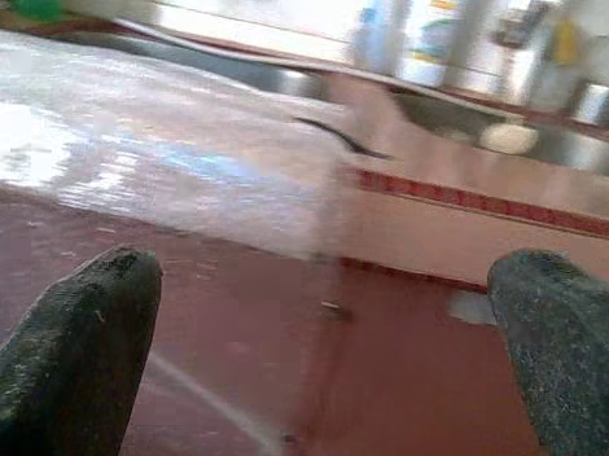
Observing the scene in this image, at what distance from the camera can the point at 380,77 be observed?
82.4cm

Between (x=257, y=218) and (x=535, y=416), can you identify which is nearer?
(x=535, y=416)

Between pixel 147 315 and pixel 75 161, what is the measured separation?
32.3 cm

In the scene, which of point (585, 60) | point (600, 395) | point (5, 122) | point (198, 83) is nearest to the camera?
point (600, 395)

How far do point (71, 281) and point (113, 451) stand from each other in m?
0.026

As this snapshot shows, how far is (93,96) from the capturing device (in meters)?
0.393

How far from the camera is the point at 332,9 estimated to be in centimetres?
89.1

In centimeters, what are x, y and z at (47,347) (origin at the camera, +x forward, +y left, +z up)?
(6.2, 3.1, -1.5)

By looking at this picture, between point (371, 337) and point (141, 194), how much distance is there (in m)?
0.280

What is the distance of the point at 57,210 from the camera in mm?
393

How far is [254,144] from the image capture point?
39.1 centimetres

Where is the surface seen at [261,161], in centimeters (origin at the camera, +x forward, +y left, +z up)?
(38.5, 3.3, 5.0)

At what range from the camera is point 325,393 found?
577 mm

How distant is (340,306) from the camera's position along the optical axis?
0.522 metres

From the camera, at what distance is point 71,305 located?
70 millimetres

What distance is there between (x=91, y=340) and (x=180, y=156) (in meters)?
0.326

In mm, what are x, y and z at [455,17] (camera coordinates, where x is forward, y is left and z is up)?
(831, -237, 332)

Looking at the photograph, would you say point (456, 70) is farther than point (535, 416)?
Yes

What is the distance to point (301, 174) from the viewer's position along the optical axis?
0.388 meters

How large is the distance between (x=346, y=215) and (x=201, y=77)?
0.214m

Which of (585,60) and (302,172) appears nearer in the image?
(302,172)

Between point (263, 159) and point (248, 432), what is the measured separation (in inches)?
11.41

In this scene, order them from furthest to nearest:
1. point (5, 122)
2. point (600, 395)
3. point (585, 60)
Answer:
point (585, 60), point (5, 122), point (600, 395)
